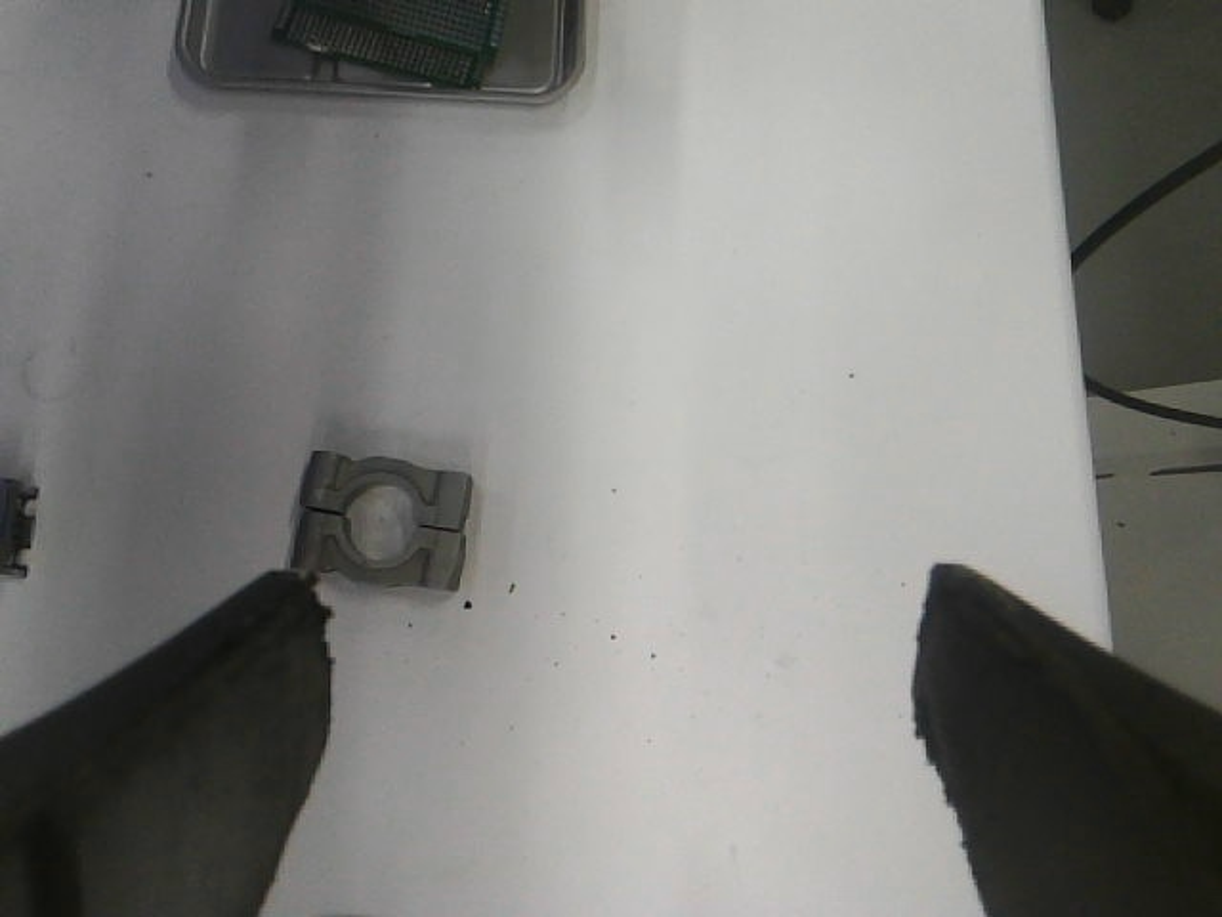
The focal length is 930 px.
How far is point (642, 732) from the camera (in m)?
0.296
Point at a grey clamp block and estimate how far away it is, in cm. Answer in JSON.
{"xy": [430, 558], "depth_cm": 29.5}
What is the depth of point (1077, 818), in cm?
7.9
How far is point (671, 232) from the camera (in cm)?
33.6
